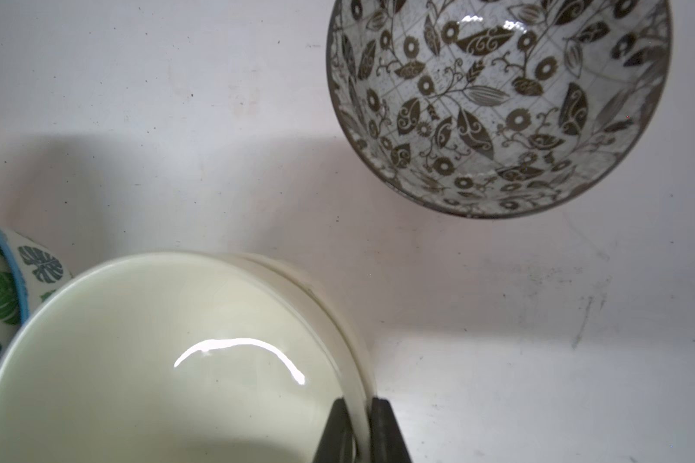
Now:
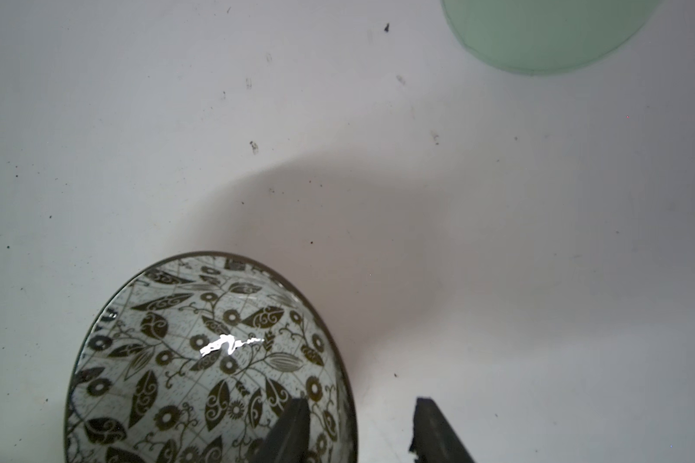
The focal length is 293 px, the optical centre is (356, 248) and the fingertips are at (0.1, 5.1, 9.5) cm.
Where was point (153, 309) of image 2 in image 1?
out of view
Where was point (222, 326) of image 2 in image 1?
[436, 40]
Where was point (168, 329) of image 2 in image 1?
[403, 7]
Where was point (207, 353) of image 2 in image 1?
[411, 63]
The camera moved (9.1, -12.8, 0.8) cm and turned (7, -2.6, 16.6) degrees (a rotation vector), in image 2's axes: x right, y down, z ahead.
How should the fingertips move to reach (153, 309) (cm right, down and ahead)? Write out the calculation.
Same point in image 1: out of view, so can't triangulate
Depth ≈ 12.8 cm
Right of the camera ≈ -8.9 cm
Down from the camera ≈ 2.5 cm
Offset = (right, down, depth) − fingertips = (-8.9, 2.5, 12.8) − (0.1, 5.1, 9.5) = (-9.0, -2.6, 3.3) cm
Would closing now pinch that exact spot? no
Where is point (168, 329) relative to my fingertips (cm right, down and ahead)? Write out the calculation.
Same point in image 1: (403, 7)
Lens distortion: small
With the camera's turn undone = (403, 7) rotated by (-7, 2.6, -16.6) degrees = (352, 56)
Shift in y = 56 − 329 = -273 px
Pixels from centre = 56 − 248 = -192 px
Depth = (focal length × move down − pixels from centre × move ahead) ÷ shift = (293 × (-12.8) − (-192) × 0.8) ÷ (-273) = (-3750.4 − (-153.6)) ÷ (-273) = -3596.8 ÷ (-273) = 13.2 cm
Right of the camera ≈ -8.5 cm
Down from the camera ≈ 3.4 cm
Offset = (right, down, depth) − fingertips = (-8.5, 3.4, 13.2) − (0.1, 5.1, 9.5) = (-8.6, -1.7, 3.7) cm
Would closing now pinch that exact spot? no
